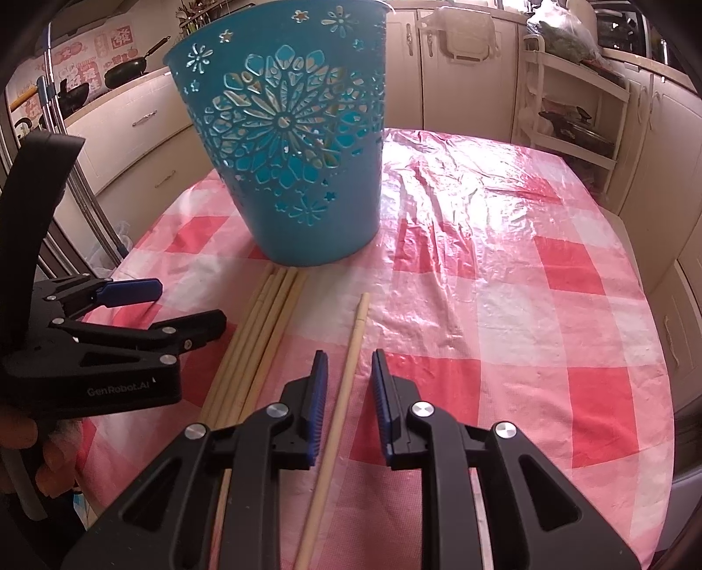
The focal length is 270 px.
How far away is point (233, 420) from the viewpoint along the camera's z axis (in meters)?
0.115

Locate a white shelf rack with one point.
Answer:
(571,110)

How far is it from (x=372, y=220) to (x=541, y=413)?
0.156 m

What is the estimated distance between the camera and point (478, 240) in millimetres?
178

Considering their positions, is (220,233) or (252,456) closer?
(252,456)

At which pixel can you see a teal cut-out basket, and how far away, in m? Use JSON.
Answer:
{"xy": [299, 176], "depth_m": 0.127}

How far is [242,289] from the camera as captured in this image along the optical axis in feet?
0.572

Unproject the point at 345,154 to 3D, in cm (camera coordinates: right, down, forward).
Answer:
(-0.3, -7.1, 12.6)

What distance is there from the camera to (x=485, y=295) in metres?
0.148

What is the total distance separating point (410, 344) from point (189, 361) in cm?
13.0

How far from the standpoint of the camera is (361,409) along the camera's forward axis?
0.116m

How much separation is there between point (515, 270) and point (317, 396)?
0.484ft

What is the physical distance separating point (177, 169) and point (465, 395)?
4.778 feet

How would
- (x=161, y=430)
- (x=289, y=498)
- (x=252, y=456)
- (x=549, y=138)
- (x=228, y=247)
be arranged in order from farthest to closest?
1. (x=549, y=138)
2. (x=228, y=247)
3. (x=161, y=430)
4. (x=289, y=498)
5. (x=252, y=456)

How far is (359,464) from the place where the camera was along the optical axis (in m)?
0.099

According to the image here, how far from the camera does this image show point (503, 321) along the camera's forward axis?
135 millimetres

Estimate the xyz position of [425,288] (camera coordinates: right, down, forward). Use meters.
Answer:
(0.045, -0.003, 0.157)

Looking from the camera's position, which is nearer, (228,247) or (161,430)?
(161,430)

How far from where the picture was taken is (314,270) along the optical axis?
0.583 ft
